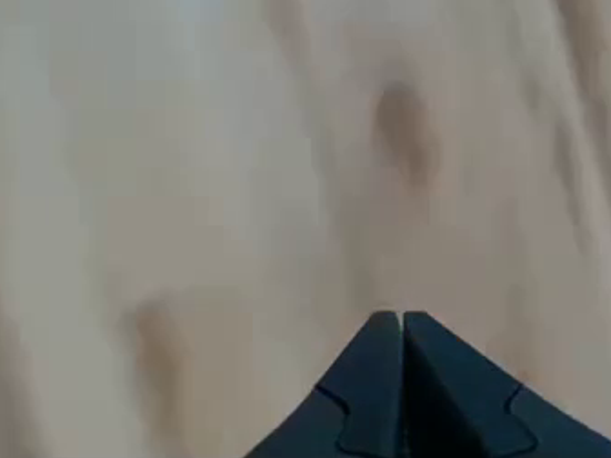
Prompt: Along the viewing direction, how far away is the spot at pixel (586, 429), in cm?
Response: 6.1 centimetres

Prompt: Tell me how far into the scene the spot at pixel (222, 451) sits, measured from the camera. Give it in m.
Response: 0.212 metres

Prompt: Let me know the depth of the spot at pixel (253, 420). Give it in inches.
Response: 8.3 inches

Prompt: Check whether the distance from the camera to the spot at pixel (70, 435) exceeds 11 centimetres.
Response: yep

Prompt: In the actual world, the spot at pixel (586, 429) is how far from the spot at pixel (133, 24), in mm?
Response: 203 millimetres

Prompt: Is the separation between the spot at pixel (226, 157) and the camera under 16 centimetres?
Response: nope

